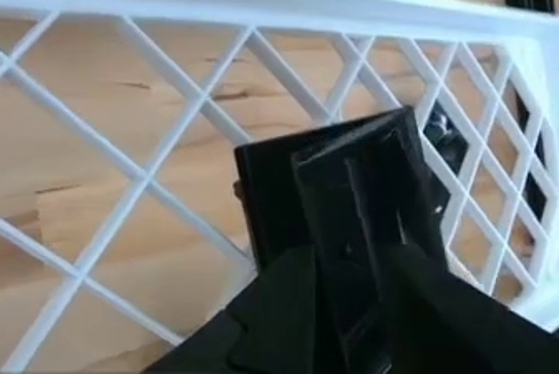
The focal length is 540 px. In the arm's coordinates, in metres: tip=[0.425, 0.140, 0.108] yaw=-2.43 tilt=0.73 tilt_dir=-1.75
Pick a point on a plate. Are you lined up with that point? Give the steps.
Plate: at (350, 196)
Spot straight below the gripper: (109, 241)
Gap right in the picture ≈ 0.014 m
Gap up in the picture ≈ 0.017 m
Picture right, in the arm's axes = (cos(yaw), sin(yaw)) = (cos(-2.43), sin(-2.43)) = (-0.757, -0.653)
Picture up, in the arm's axes = (-sin(yaw), cos(yaw)) = (0.653, -0.757)
Move = gap right × picture right + gap up × picture up = 0.014 × (-0.757, -0.653) + 0.017 × (0.653, -0.757) = (0.001, -0.022) m
Target = tip + move = (0.425, 0.140) + (0.001, -0.022) = (0.426, 0.118) m
Distance to move = √(0.001² + (-0.022)²) = 0.022 m
Lined up (within 0.02 m)? 0.022 ≥ 0.02, so no
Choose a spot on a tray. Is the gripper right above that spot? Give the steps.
Tray: at (549, 137)
Spot straight below the gripper: (109, 241)
Gap right in the picture ≈ 0.171 m
Gap up in the picture ≈ 0.050 m
Picture right, in the arm's axes = (cos(yaw), sin(yaw)) = (cos(-2.43), sin(-2.43)) = (-0.757, -0.653)
Picture up, in the arm's axes = (-sin(yaw), cos(yaw)) = (0.653, -0.757)
Move = gap right × picture right + gap up × picture up = 0.171 × (-0.757, -0.653) + 0.050 × (0.653, -0.757) = (-0.097, -0.150) m
Target = tip + move = (0.425, 0.140) + (-0.097, -0.150) = (0.328, -0.010) m
Distance to move = √((-0.097)² + (-0.150)²) = 0.179 m
Lined up (within 0.02 m)? 0.179 ≥ 0.02, so no
